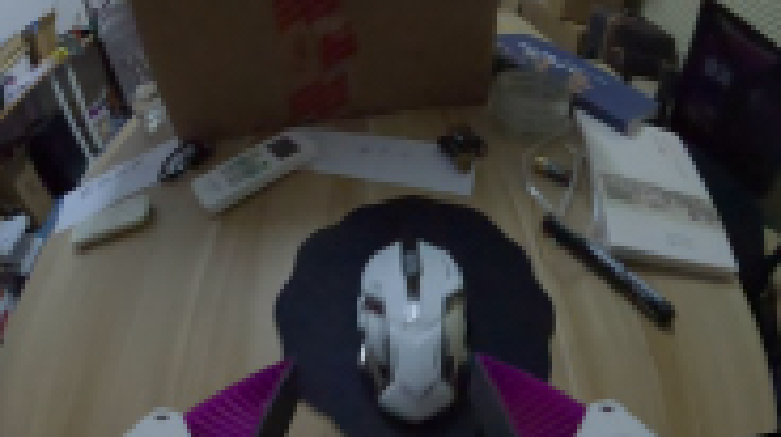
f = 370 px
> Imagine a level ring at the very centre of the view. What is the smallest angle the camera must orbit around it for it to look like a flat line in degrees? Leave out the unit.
46
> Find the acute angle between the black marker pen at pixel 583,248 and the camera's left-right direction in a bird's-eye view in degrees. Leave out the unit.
52
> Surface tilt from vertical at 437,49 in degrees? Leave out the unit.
2
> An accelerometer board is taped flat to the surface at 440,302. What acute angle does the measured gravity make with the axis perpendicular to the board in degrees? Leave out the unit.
17
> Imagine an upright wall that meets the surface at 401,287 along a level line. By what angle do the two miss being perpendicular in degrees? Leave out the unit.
6
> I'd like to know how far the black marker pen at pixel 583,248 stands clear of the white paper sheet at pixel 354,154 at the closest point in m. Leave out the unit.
0.080
